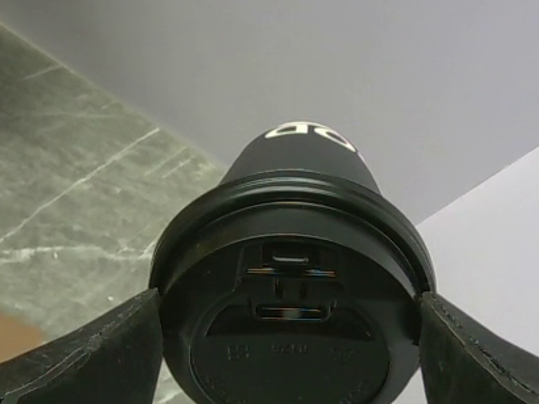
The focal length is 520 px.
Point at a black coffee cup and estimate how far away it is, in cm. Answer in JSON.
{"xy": [291, 277], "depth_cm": 13.5}
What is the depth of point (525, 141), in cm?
61.7
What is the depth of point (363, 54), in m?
0.59
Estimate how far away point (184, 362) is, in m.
0.15
